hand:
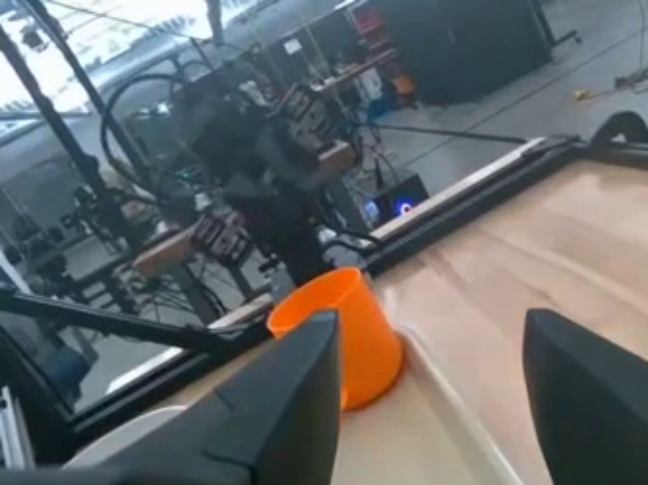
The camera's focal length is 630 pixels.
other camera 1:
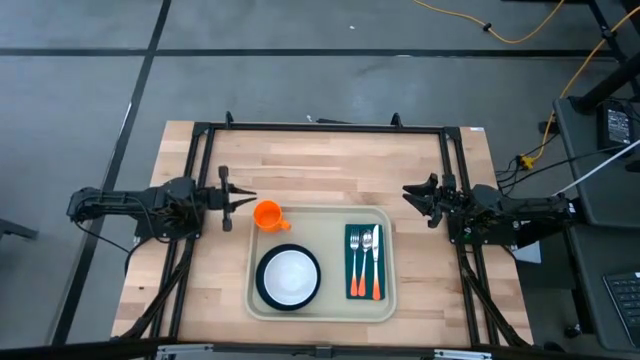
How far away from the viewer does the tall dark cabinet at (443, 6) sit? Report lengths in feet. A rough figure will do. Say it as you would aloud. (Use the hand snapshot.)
sixteen feet
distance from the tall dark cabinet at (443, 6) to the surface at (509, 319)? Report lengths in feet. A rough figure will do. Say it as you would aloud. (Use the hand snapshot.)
sixteen feet
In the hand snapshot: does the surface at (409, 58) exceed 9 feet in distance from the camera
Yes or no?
yes
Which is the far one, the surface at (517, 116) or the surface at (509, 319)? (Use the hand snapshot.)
the surface at (517, 116)
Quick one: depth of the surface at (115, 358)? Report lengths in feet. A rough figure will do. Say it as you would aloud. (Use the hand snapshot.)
ten feet
